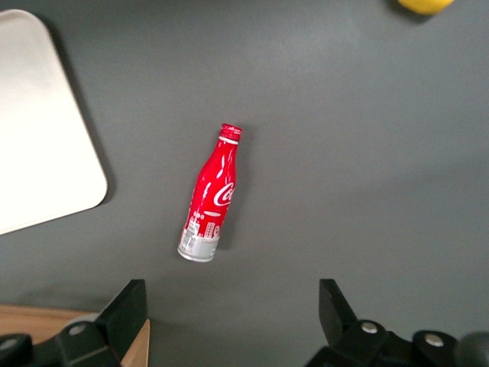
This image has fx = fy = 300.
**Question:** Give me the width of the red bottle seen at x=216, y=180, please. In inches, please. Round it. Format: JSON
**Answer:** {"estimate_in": 2}

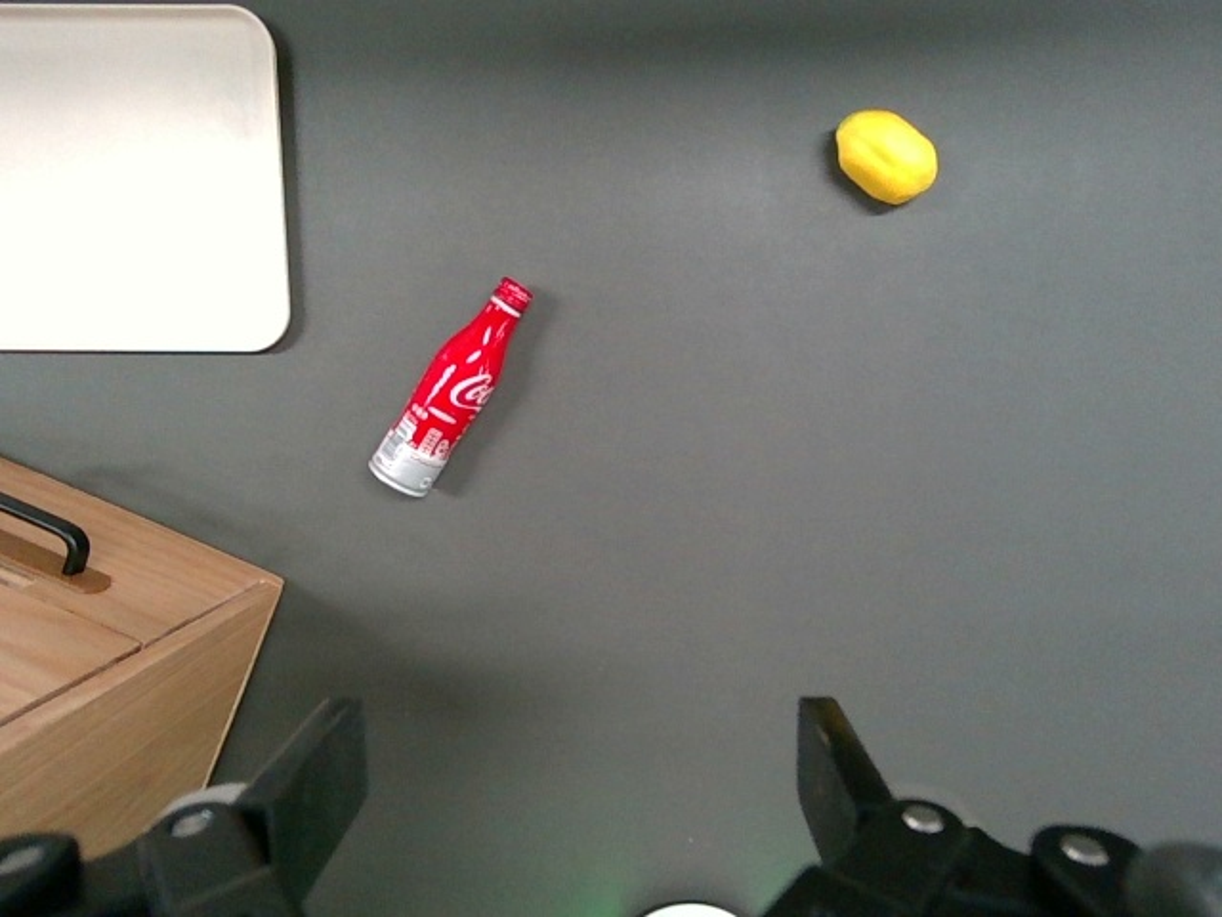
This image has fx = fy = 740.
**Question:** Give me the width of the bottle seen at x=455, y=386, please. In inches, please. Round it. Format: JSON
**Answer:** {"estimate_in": 2}

